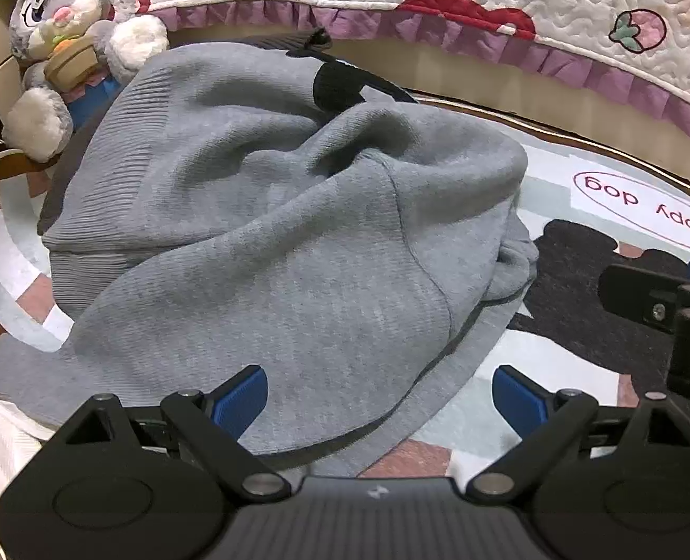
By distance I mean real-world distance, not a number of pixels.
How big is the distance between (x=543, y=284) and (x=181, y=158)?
33.1 cm

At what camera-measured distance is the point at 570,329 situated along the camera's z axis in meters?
0.310

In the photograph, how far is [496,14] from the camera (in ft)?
1.239

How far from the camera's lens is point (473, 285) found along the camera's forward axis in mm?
268

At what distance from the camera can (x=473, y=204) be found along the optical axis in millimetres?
289

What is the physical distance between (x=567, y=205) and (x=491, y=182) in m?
0.167

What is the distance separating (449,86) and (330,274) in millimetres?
405

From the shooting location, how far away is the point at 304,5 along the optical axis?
1.494ft

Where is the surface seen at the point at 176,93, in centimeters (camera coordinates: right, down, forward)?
(-14.6, -15.9, 28.7)

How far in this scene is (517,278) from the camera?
12.56 inches

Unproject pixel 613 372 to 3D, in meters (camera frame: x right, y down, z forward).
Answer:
(0.236, 0.083, 0.282)

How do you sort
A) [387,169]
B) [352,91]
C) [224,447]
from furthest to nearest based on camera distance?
[352,91] > [387,169] > [224,447]

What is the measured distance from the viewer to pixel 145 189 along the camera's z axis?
256mm

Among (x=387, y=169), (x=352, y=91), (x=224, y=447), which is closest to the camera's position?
(x=224, y=447)

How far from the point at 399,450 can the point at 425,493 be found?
23.3 cm

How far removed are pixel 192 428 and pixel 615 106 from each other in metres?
0.568

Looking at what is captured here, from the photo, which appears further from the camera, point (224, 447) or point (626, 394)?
point (626, 394)

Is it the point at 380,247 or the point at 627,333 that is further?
the point at 627,333

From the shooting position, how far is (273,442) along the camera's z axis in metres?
0.240

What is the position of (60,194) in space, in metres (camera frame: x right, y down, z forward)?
(-0.304, -0.090, 0.330)

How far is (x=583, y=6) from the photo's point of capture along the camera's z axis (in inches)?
12.36

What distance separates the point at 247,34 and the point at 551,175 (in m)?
0.524
